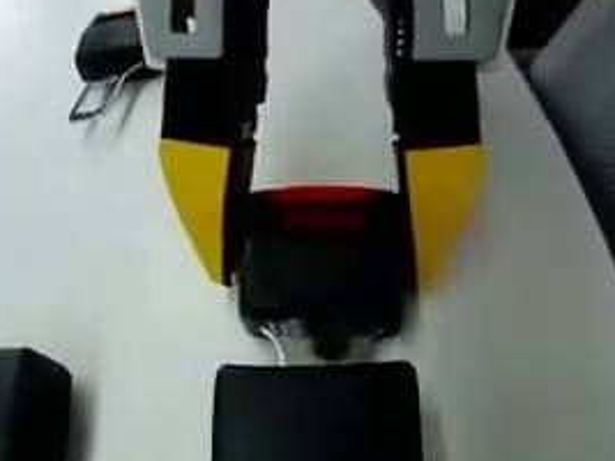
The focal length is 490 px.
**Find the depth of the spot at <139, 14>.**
11.8 cm

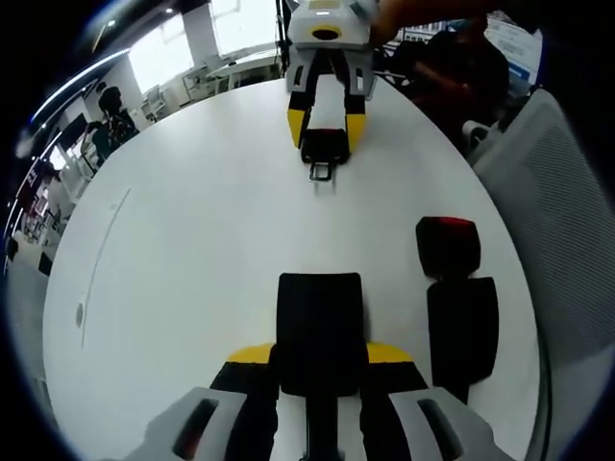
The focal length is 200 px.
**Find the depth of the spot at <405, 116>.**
27.6 cm

